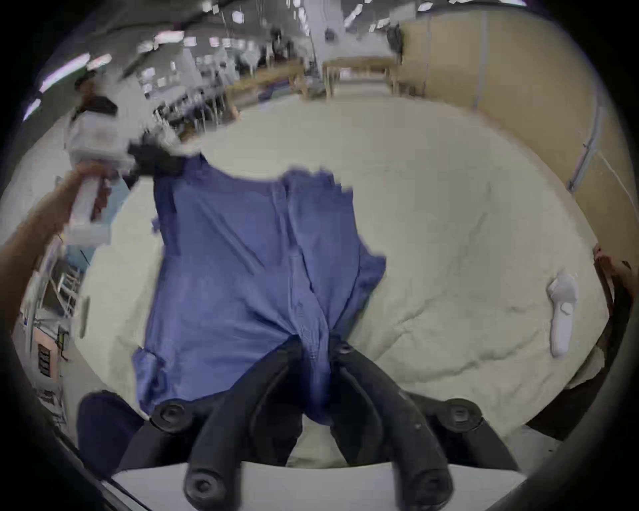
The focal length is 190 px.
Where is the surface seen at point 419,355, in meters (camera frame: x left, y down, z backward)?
(-0.101, 0.101, -0.156)

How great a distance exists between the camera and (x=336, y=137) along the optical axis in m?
0.424

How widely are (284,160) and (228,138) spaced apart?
45.2 cm

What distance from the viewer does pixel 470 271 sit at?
0.190 m

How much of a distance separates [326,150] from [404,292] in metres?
0.351

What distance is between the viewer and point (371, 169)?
1.056 ft

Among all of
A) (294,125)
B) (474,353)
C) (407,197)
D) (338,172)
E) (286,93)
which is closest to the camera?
(474,353)

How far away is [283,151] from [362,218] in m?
0.300

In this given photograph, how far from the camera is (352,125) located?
1.515 feet

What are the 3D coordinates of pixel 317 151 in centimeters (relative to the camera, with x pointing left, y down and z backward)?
(0.5, -24.1, -39.0)

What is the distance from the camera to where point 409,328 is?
17.3 centimetres

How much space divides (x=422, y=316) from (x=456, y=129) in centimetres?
64.2

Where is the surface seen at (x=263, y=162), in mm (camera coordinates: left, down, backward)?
(135, -226, -406)

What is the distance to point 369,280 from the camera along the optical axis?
0.635 feet

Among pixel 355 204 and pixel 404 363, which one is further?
pixel 355 204

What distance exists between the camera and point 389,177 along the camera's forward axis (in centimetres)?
30.2

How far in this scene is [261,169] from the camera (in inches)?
15.27

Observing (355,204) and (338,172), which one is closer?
(355,204)

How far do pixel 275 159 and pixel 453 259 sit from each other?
41.4cm

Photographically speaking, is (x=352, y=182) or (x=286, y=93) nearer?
(x=352, y=182)

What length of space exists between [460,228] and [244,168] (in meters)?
0.467

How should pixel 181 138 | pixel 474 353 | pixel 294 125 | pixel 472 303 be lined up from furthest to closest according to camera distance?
1. pixel 181 138
2. pixel 294 125
3. pixel 472 303
4. pixel 474 353

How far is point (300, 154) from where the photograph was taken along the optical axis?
1.299 feet
